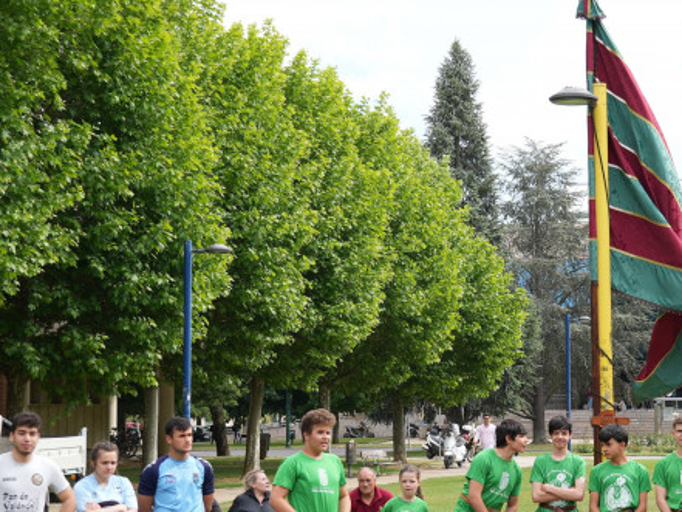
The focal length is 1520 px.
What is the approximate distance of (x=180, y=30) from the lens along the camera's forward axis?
3201cm

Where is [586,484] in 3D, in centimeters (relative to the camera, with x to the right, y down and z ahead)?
(189, 177, 1156)

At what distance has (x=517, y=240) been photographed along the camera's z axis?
7879 cm

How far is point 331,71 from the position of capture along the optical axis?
4342 cm

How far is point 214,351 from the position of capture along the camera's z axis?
114ft

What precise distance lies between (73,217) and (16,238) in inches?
107

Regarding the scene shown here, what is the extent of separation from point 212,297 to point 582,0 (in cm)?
1610

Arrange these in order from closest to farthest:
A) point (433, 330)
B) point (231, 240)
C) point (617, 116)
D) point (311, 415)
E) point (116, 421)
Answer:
1. point (311, 415)
2. point (617, 116)
3. point (231, 240)
4. point (433, 330)
5. point (116, 421)

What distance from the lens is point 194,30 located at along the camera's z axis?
32550mm

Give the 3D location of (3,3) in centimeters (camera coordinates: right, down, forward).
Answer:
(-547, -412, 2552)

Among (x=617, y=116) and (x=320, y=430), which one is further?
(x=617, y=116)

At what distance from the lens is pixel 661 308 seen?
14737 millimetres

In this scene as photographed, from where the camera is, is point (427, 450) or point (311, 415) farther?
point (427, 450)

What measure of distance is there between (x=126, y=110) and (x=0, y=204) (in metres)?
3.83

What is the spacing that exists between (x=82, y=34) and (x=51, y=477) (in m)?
17.5

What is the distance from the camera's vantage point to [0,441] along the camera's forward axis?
91.6ft

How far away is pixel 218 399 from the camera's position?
5682cm

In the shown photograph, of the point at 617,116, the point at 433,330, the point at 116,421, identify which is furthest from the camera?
the point at 116,421

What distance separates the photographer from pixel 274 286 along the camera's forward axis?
33.4 m

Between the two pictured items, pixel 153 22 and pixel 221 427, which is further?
pixel 221 427

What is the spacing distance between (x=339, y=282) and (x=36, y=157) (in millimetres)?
14270

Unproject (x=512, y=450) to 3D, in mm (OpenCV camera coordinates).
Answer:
(1290, 1466, 11322)

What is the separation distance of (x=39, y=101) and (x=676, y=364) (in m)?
14.7
